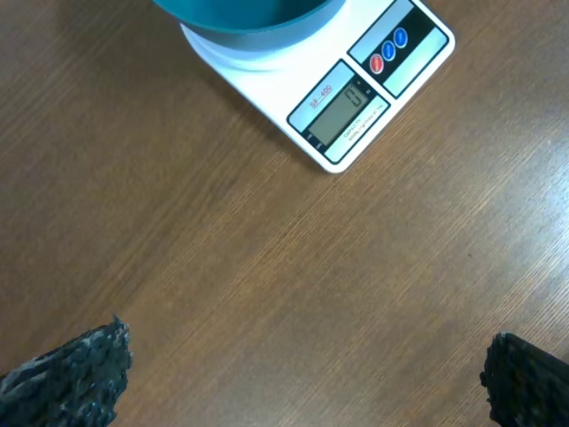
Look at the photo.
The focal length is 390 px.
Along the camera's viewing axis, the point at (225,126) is 13.3 inches out.
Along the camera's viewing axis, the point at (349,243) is 12.5 inches out.
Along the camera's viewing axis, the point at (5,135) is 14.2 inches out.
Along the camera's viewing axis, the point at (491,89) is 12.3 inches out.
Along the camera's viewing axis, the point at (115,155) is 13.7 inches out.
